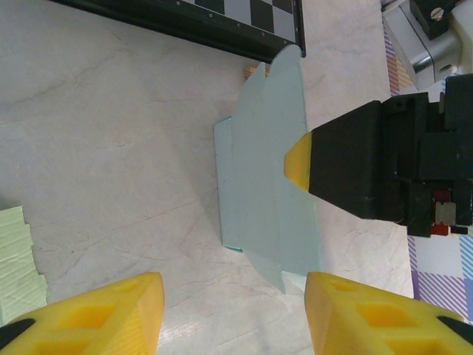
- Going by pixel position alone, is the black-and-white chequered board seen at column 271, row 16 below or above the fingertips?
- In the photo, the black-and-white chequered board seen at column 271, row 16 is above the fingertips.
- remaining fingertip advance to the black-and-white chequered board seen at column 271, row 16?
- 370mm forward.
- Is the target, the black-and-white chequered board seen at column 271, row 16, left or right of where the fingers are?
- The answer is right.
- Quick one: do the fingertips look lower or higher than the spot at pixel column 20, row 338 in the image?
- The fingertips are higher in the image.
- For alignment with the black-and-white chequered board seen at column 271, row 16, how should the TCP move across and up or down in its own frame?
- Shift 52mm right and 98mm up.
